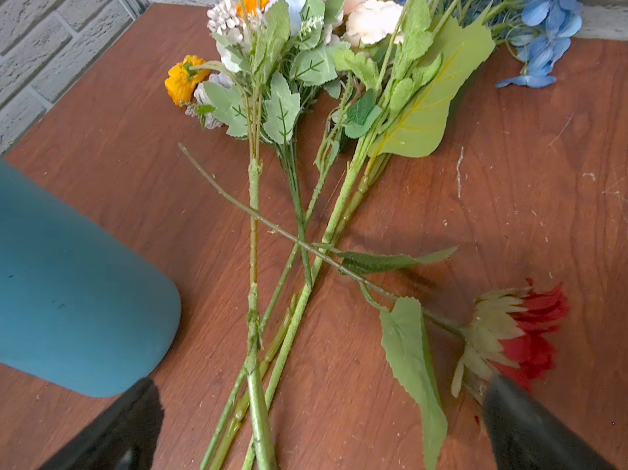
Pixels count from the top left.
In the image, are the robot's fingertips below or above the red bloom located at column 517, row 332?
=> Below
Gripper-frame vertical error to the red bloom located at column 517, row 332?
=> 0.037 m down
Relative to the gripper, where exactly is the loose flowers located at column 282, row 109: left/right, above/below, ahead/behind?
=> 0.042 m left, then 0.028 m up, then 0.250 m forward
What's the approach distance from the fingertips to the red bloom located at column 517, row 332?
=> 0.060 m
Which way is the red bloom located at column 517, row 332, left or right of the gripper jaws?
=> Right
